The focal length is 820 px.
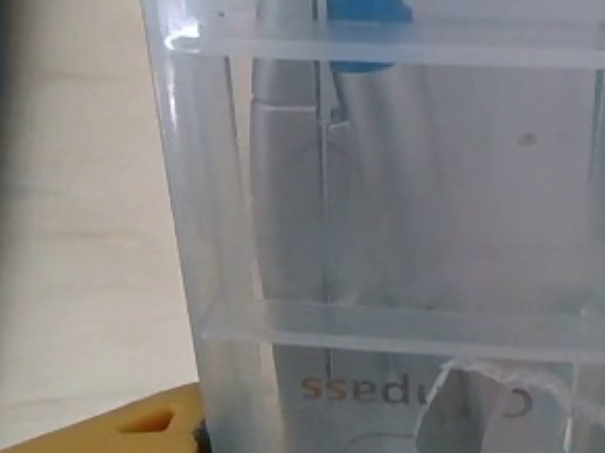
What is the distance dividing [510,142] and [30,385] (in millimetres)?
223

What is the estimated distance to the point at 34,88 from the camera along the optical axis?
0.787 ft

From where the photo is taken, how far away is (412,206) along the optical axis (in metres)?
0.075

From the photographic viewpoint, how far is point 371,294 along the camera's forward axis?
7.9 cm

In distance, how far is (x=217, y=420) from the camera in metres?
0.087

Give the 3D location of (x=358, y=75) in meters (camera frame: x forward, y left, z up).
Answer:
(0.070, -0.005, 0.013)

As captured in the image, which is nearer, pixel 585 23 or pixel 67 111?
pixel 585 23

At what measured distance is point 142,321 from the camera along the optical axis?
0.795ft

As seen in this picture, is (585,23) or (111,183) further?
(111,183)

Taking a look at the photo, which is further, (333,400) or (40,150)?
(40,150)

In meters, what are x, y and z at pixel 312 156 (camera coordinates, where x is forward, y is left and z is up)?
(0.075, -0.001, 0.006)

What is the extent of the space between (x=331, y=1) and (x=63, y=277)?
0.197 m

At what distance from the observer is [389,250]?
7.7cm

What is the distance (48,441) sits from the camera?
0.084 meters

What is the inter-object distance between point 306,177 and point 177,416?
2.9 cm

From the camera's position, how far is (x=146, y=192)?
23.2 cm

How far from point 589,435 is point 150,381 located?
0.597ft

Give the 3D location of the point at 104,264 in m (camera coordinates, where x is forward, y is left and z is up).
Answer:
(0.243, 0.054, -0.010)

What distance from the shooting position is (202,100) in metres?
0.074
